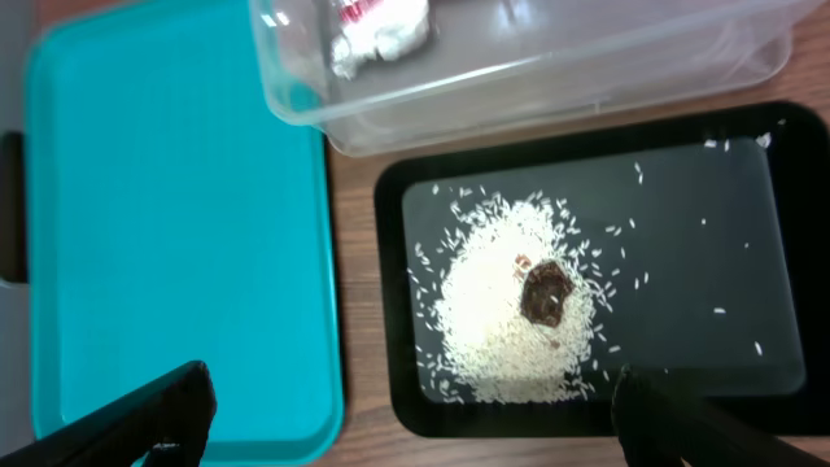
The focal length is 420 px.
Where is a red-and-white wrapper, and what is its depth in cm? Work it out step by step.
Location: (384, 25)
Edges: (335, 39), (426, 39)
Size in pixels = 426 - 335 = 91 px
Physical size ~ 6.7 cm
Depth = focal length * physical size / size in pixels = 420 * 6.7 / 91 = 30.9 cm
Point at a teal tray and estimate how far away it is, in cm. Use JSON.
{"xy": [183, 265], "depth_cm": 37.1}
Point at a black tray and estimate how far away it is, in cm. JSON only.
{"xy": [791, 413], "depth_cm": 24.9}
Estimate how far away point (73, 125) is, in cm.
41.3
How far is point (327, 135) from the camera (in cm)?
32.6
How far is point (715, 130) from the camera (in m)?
0.275
